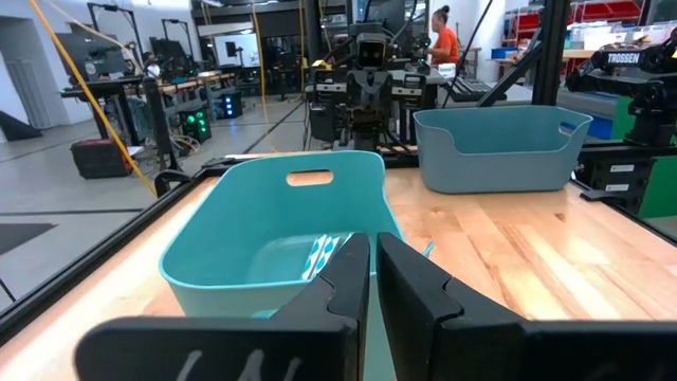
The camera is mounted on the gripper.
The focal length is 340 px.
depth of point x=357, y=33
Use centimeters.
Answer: 63.4 cm
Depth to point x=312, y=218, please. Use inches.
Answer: 18.6 in
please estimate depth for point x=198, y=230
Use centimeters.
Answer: 30.3 cm
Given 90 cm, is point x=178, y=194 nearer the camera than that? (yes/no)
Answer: yes
